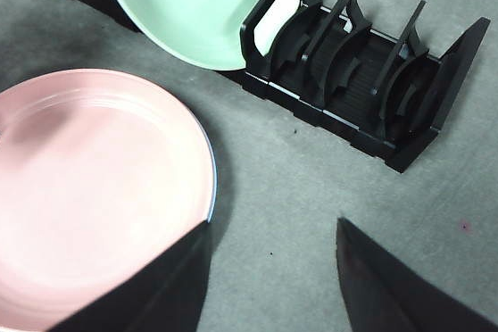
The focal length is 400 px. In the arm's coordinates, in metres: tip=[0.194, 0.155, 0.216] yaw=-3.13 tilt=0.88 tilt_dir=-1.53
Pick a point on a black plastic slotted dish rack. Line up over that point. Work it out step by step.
Black plastic slotted dish rack: pixel (308, 70)
Spot straight below the gripper: (278, 307)
Offset right in the picture ≈ 0.024 m
Offset up in the picture ≈ 0.169 m
Picture right, in the arm's axes = (cos(yaw), sin(yaw)) = (cos(-3.13), sin(-3.13)) = (-1.000, -0.012)
Picture up, in the arm's axes = (-sin(yaw), cos(yaw)) = (0.012, -1.000)
Move = offset right × picture right + offset up × picture up = 0.024 × (-1.000, -0.012) + 0.169 × (0.012, -1.000) = (-0.022, -0.169) m
New position = tip + move = (0.194, 0.155) + (-0.022, -0.169) = (0.172, -0.014) m
Distance to move = √((-0.022)² + (-0.169)²) = 0.170 m
Lined up already (within 0.02 m)? 0.170 ≥ 0.02, so no
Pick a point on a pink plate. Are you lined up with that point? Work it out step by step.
Pink plate: pixel (98, 170)
Spot straight below the gripper: (278, 307)
Offset right in the picture ≈ -0.146 m
Offset up in the picture ≈ 0.100 m
Picture right, in the arm's axes = (cos(yaw), sin(yaw)) = (cos(-3.13), sin(-3.13)) = (-1.000, -0.012)
Picture up, in the arm's axes = (-sin(yaw), cos(yaw)) = (0.012, -1.000)
Move = offset right × picture right + offset up × picture up = -0.146 × (-1.000, -0.012) + 0.100 × (0.012, -1.000) = (0.147, -0.098) m
New position = tip + move = (0.194, 0.155) + (0.147, -0.098) = (0.341, 0.057) m
Distance to move = √(0.147² + (-0.098)²) = 0.177 m
Lined up (within 0.02 m)? 0.177 ≥ 0.02, so no
